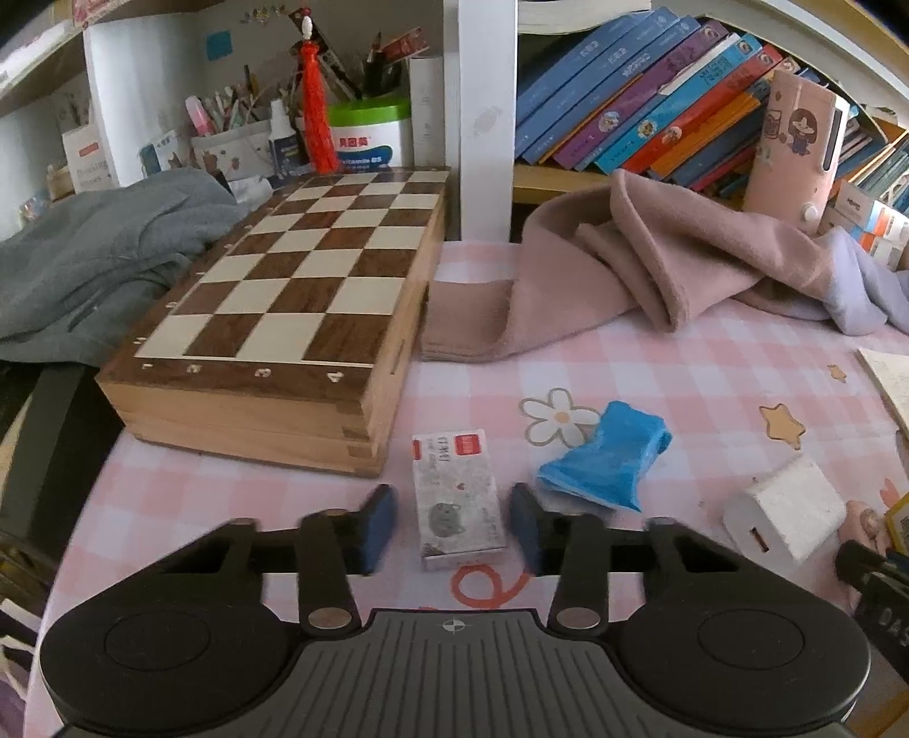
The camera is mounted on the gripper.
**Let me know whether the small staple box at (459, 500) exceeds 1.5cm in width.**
yes

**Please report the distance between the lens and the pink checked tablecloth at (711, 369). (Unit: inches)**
8.8in or so.

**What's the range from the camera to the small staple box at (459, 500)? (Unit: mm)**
155mm from the camera.

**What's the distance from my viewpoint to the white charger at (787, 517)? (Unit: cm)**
It's about 12.8cm away.

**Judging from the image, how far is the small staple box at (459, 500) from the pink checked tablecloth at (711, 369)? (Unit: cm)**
Roughly 17.6cm.

